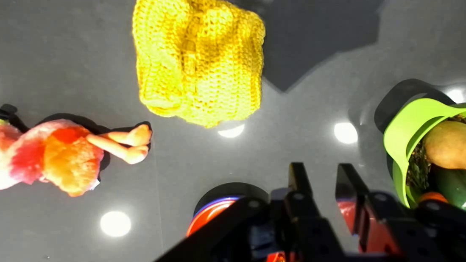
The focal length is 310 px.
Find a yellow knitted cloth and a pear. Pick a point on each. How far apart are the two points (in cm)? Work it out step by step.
Yellow knitted cloth: pixel (198, 36), depth ≈ 38.6 cm
Pear: pixel (456, 151), depth ≈ 40.0 cm
Gap across the image ≈ 35.8 cm
Depth gap = 40.0 - 38.6 = 1.4 cm
Total distance = sqrt(gap across the image^2 + depth gap^2) = sqrt(35.8^2 + 1.4^2) = 35.8 cm
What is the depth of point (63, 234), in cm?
49.7
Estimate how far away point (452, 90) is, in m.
0.454
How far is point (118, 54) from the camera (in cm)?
41.2
